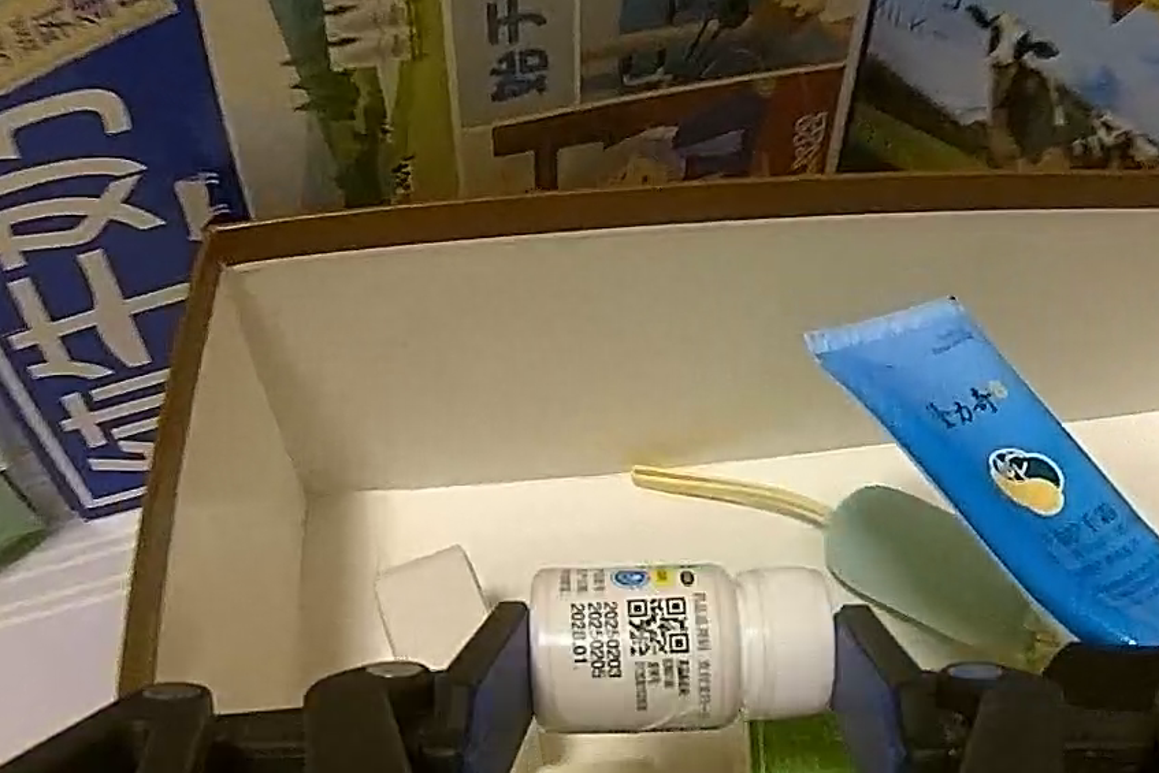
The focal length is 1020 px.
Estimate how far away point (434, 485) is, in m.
0.325
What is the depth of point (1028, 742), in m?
0.087
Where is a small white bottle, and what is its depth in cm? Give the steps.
Pixel: (631, 646)
Opposite edges: (679, 565), (684, 728)
Apparent size = sqrt((684 - 679)^2 + (728 - 565)^2) = 163 px
Actual size: about 2.5 cm
Depth = focal length * actual size / apparent size = 1020 * 2.5 / 163 = 15.6 cm
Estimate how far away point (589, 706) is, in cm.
14.3
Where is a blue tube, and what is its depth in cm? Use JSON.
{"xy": [920, 368], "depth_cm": 21.4}
